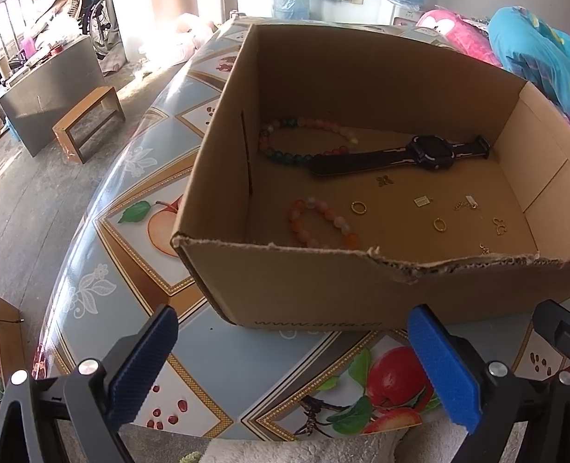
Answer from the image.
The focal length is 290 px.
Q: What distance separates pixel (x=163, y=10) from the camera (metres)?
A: about 1.240 metres
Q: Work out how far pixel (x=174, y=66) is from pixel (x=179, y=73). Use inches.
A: about 50.9 inches
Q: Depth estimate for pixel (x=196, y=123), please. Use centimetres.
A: about 28.3 centimetres
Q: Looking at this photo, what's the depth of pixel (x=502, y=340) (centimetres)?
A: about 16.2 centimetres
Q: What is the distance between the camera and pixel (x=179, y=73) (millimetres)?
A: about 360 millimetres
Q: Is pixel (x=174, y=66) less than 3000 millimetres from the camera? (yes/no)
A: yes
